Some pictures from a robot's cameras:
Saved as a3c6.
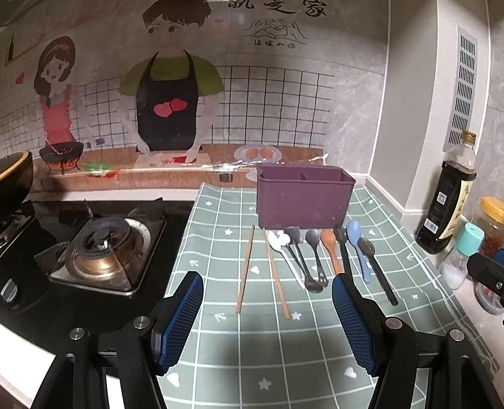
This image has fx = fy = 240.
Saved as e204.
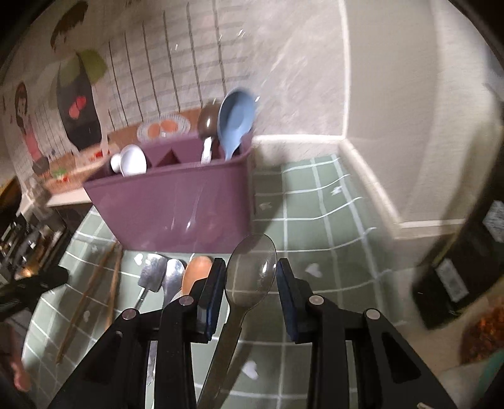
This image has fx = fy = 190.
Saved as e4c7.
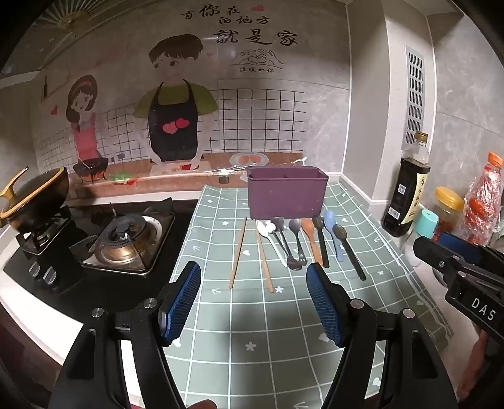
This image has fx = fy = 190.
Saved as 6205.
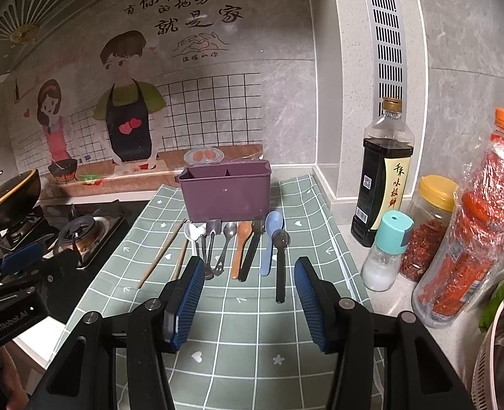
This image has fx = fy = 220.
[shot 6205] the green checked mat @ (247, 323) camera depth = 26.3 cm
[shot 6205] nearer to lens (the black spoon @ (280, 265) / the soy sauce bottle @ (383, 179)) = The soy sauce bottle
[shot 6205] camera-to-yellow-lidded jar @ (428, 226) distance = 24.3 cm
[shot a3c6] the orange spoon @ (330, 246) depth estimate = 41.0 cm
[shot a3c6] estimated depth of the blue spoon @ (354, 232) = 43.5 cm
